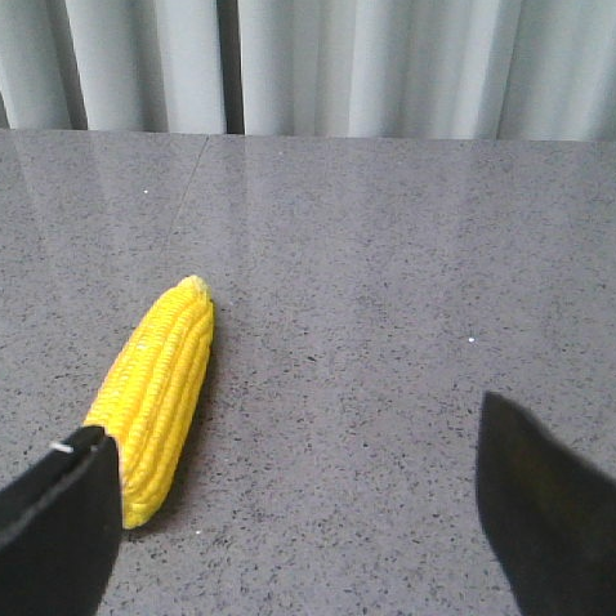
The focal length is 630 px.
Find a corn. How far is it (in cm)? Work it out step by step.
Location: (143, 406)
Endpoints: (104, 384), (192, 412)
Span in pixels = sqrt((192 - 104)^2 + (412 - 384)^2) = 92 px
Actual span: about 4.7 cm
Distance = focal length * actual span / span in pixels = 630 * 4.7 / 92 = 32.2 cm
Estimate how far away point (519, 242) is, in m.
0.517
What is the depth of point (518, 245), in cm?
51.4
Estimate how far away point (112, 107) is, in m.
0.691
